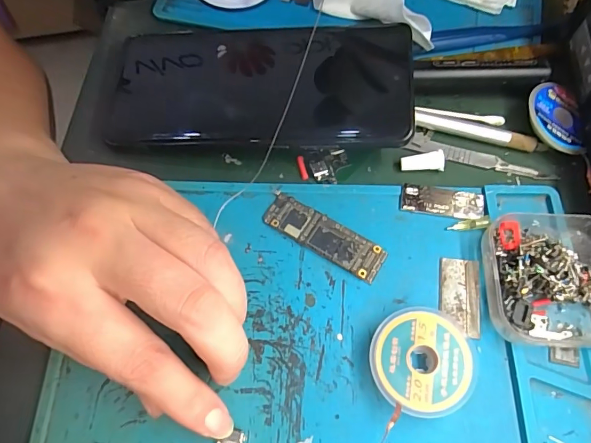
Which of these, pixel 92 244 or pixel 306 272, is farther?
pixel 306 272

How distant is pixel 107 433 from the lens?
17.8 centimetres

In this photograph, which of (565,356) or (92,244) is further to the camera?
(565,356)

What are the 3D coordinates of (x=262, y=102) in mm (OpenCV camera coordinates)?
(-21, -79, 281)

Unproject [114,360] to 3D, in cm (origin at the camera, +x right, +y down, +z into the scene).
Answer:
(-6.4, 5.0, 15.1)

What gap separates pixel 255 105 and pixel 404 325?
17.5 cm

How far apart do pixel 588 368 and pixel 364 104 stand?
0.602ft

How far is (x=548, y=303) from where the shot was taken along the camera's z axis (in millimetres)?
188

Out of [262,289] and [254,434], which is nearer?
[254,434]

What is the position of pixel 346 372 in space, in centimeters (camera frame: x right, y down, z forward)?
(2.4, 6.9, 18.5)

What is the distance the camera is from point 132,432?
0.178 meters

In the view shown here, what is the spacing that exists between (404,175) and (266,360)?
0.124m

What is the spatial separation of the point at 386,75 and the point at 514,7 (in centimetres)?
11.5

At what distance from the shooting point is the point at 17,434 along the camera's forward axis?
0.600ft

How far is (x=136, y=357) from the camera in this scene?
15.3cm

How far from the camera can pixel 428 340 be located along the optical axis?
0.587 feet

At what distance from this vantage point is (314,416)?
17.8cm

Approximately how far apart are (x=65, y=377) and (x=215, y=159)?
12.8 cm

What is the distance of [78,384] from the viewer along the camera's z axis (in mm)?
187

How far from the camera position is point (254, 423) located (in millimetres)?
178

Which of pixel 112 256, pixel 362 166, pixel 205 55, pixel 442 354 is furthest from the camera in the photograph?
pixel 205 55

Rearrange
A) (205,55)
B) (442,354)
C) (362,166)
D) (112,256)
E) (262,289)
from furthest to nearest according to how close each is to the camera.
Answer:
(205,55) > (362,166) > (262,289) > (442,354) > (112,256)

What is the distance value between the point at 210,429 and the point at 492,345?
0.430ft
